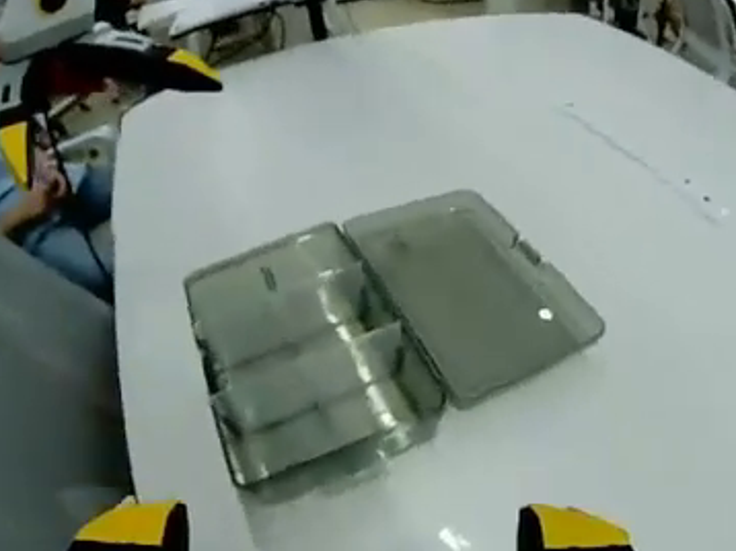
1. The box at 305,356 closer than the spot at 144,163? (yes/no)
Yes.
